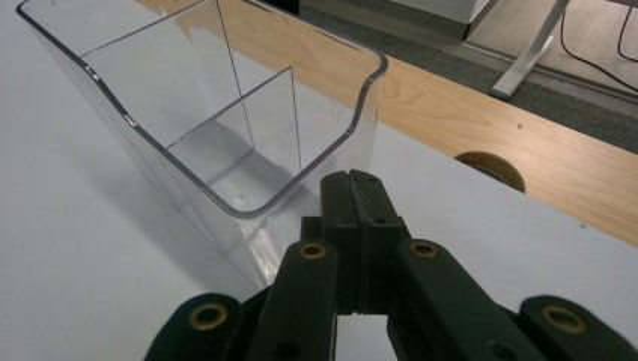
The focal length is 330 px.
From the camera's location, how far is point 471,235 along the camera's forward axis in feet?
0.56

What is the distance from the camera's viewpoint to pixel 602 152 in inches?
9.08

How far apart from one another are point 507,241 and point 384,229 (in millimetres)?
125

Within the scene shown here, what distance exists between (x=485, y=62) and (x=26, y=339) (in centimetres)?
152.8

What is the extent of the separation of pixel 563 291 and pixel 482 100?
0.538 feet

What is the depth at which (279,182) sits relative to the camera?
0.633ft

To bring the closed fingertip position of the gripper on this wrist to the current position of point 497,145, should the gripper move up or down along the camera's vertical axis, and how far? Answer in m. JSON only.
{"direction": "up", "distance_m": 0.032}

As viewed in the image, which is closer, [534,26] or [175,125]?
[175,125]

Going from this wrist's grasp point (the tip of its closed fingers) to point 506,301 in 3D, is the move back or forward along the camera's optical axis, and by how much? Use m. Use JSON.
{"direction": "forward", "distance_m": 0.038}

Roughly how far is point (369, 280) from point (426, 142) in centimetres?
18.3

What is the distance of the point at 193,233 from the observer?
0.571ft

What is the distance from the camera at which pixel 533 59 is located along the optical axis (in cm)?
126.7

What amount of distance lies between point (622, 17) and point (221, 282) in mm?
2122

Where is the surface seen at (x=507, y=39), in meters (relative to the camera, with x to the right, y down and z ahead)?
(0.824, -0.610, 1.411)

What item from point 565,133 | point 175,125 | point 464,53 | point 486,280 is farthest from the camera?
point 464,53

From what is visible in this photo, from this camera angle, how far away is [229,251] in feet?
0.44

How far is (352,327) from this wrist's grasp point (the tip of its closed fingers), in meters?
0.07

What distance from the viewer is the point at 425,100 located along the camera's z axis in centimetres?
26.6

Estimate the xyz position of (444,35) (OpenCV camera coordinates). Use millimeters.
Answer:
(556, -637, 1433)

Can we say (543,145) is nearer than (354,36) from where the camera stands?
Yes

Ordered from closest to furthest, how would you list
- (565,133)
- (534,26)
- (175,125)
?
(175,125)
(565,133)
(534,26)

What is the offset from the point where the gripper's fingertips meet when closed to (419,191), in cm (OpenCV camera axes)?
(4.9, 0.0, 7.6)

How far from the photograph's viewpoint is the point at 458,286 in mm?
60

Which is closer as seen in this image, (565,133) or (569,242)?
(569,242)

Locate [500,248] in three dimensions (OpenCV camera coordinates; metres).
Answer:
(0.093, 0.035, 0.166)

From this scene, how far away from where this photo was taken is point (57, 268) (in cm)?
16.4

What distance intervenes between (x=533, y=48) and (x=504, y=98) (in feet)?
1.03
